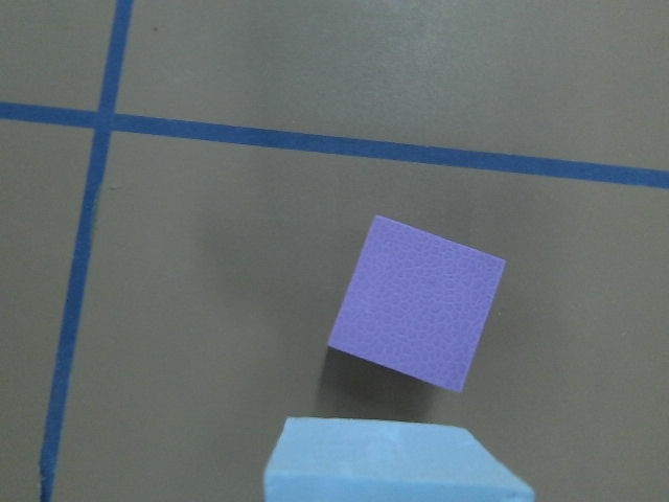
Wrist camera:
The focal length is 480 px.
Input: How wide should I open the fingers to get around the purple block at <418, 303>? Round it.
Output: Approx. 6 centimeters.
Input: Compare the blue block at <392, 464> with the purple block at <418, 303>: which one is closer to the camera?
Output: The blue block.
